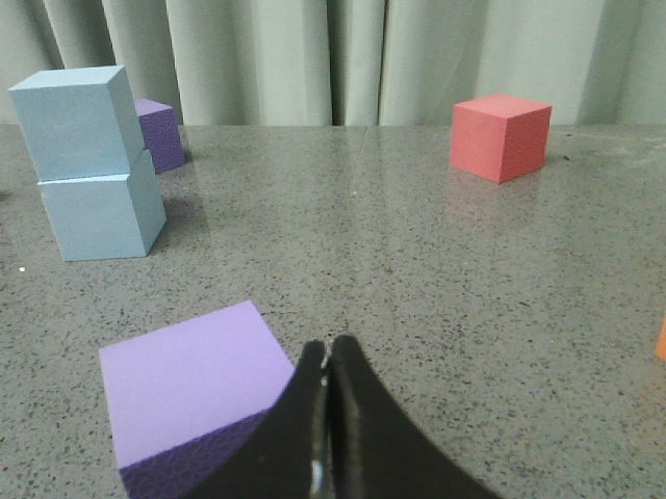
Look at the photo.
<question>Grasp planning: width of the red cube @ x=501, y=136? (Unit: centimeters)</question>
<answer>8.5cm</answer>
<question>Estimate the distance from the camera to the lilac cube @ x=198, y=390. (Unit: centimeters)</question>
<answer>17.5cm</answer>
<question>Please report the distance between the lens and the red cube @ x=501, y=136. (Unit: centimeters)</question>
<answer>44.3cm</answer>
